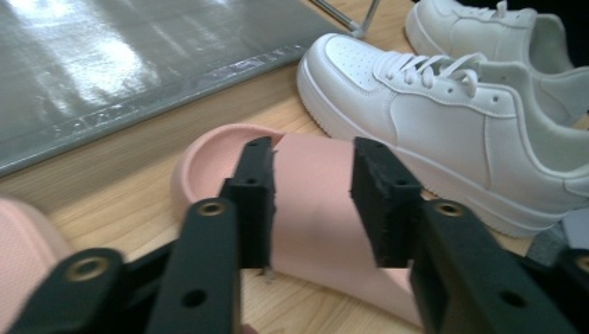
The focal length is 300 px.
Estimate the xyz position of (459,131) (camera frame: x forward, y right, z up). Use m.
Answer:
(0.238, 0.130, 0.028)

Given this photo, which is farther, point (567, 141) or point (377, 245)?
point (567, 141)

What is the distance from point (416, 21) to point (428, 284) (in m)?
0.46

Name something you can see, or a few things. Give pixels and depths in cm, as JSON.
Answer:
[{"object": "inner pink slipper", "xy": [316, 223], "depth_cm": 16.8}, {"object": "outer pink slipper", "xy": [21, 244], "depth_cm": 16.4}]

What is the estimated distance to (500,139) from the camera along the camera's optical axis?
0.23 metres

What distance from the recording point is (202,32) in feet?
1.14

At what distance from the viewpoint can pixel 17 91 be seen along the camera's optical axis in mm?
244

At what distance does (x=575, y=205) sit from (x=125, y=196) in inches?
13.42

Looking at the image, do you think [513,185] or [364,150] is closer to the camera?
[364,150]

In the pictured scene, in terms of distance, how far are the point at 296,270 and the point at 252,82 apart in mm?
204

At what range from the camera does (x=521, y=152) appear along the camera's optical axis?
8.73 inches

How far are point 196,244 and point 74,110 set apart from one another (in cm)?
25.0

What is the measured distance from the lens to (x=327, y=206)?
0.543 ft

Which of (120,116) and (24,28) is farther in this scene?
(24,28)

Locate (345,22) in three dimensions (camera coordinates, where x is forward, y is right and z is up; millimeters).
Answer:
(437, 74, 209)

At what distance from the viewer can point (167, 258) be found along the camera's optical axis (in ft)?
0.24

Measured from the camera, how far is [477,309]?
0.05 m

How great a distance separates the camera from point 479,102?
226 millimetres
